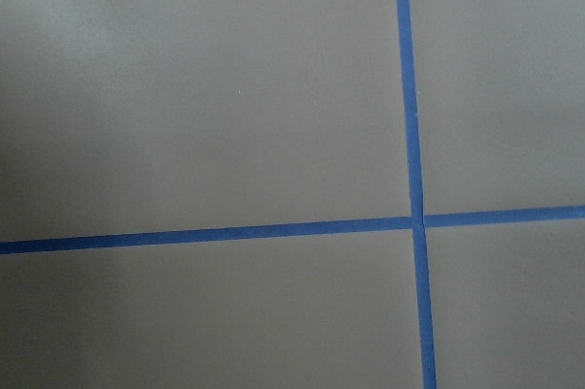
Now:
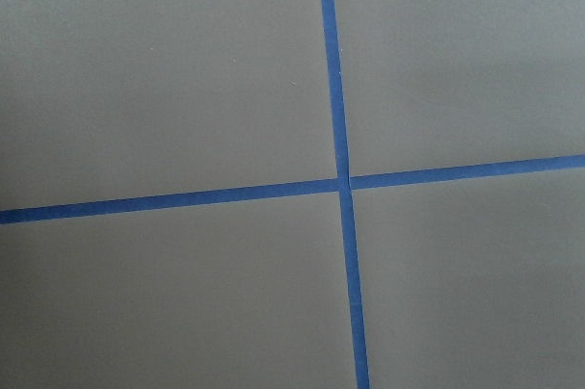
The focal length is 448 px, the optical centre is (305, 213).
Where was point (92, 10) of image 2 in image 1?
[188, 57]
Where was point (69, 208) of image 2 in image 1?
[158, 236]
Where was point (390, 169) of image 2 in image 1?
[465, 209]
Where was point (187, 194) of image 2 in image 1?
[265, 226]
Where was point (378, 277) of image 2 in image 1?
[451, 317]
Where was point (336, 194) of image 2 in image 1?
[410, 231]
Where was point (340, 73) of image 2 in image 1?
[417, 115]
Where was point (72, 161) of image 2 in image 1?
[163, 192]
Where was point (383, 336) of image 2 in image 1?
[454, 379]
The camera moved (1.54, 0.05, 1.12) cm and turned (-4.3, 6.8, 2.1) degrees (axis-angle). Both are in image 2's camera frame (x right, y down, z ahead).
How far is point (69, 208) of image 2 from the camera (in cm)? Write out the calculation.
Same point in image 1: (158, 236)
Lens distortion: small
With the camera's turn undone = (158, 236) rotated by (4.3, -6.8, -2.1) degrees = (97, 209)
Parallax in x = 97 - 69 = 28 px
Pixels from centre = 97 - 305 = -208 px
Depth = (focal length * move right - pixels from centre * move ahead) / parallax = (448 * 1.54 - (-208) * 1.12) / 28 = (689.92 - (-232.96)) / 28 = 922.88 / 28 = 33.0 cm
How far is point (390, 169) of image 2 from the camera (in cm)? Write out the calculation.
Same point in image 1: (465, 209)
Lens distortion: small
With the camera's turn undone = (465, 209) rotated by (4.3, -6.8, -2.1) degrees = (407, 171)
Parallax in x = 407 - 390 = 17 px
Pixels from centre = 407 - 305 = 102 px
Depth = (focal length * move right - pixels from centre * move ahead) / parallax = (448 * 1.54 - 102 * 1.12) / 17 = (689.92 - 114.24) / 17 = 575.68 / 17 = 33.9 cm
